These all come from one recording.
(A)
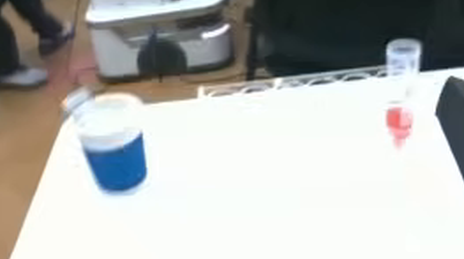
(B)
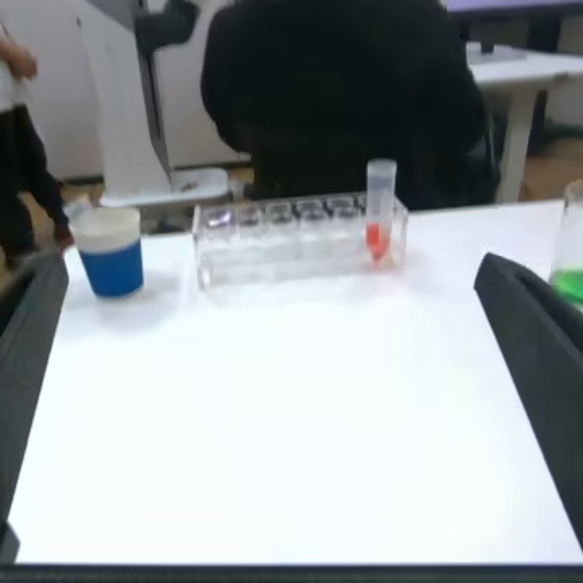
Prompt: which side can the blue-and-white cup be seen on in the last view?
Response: Left

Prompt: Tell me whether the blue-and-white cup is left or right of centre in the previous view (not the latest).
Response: Left

